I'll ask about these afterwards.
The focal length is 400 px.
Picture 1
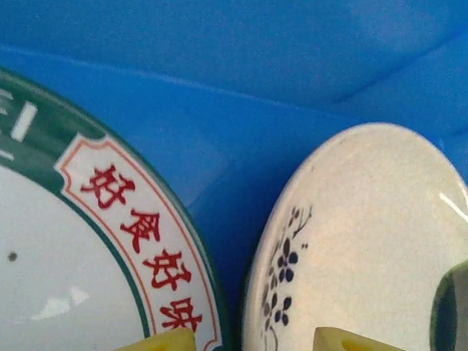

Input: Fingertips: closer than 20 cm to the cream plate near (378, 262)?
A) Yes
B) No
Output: A
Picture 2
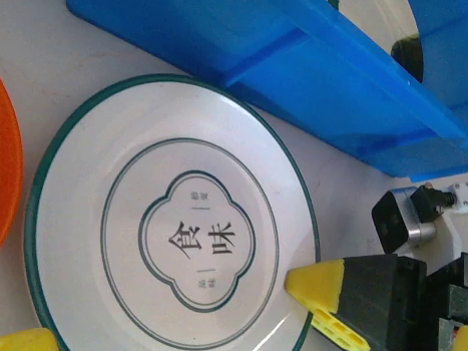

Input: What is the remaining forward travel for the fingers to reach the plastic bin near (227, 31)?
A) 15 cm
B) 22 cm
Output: A
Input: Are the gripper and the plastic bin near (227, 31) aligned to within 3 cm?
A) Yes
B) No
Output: B
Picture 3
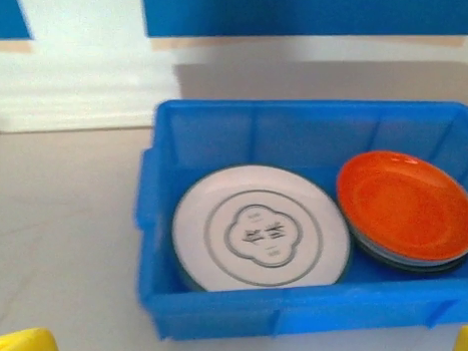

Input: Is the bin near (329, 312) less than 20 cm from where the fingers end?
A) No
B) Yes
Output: A
